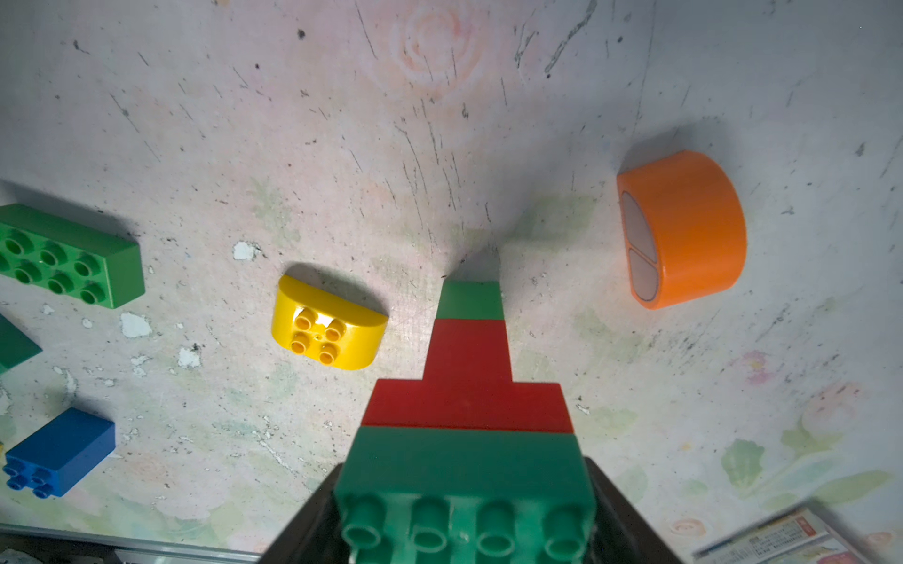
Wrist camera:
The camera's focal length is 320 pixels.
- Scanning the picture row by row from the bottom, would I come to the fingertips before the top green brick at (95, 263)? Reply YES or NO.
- YES.
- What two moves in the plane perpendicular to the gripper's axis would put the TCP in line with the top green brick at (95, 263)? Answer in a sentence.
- To center the top green brick at (95, 263) on the tool axis, the gripper moves 0.181 m left and 0.029 m up.
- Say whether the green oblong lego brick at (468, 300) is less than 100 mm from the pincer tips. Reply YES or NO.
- YES.
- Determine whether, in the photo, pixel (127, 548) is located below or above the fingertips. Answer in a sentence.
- In the photo, pixel (127, 548) is below the fingertips.
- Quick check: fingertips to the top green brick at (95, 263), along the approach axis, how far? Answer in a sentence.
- To be level with the top green brick at (95, 263), the gripper must still advance 0.084 m.
